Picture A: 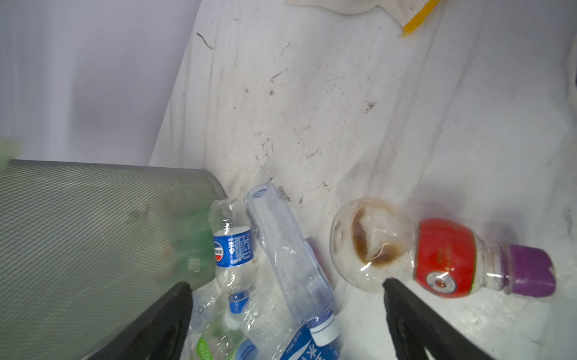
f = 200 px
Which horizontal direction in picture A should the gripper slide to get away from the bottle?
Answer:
left
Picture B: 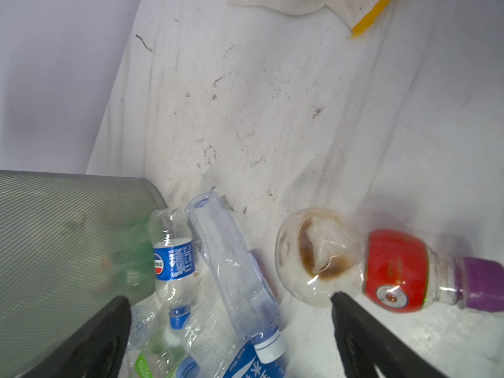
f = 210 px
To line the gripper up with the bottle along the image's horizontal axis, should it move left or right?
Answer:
right
